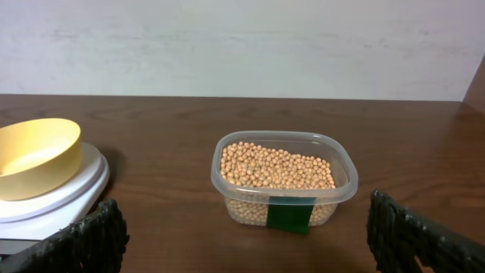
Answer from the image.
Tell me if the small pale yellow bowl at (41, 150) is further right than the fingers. No
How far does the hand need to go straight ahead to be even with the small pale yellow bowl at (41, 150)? Approximately 21.7 centimeters
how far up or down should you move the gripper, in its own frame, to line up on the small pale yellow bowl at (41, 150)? 8.5 centimeters down
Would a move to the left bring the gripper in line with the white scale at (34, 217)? Yes
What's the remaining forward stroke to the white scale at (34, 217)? Approximately 13.1 centimeters
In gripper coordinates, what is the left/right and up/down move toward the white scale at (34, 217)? 22.6 centimeters left / 12.1 centimeters down
